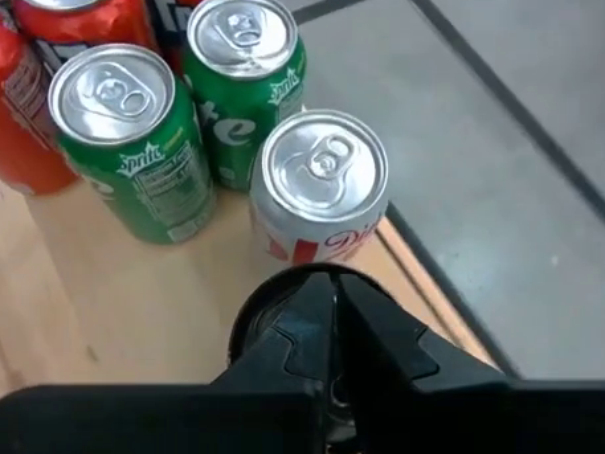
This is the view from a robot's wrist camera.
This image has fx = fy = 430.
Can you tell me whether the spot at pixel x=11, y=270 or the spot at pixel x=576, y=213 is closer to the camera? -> The spot at pixel x=11, y=270
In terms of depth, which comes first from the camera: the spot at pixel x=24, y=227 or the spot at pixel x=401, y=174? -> The spot at pixel x=24, y=227
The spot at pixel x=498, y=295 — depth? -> Around 1.32 meters
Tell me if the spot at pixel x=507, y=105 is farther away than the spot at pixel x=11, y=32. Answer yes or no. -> Yes
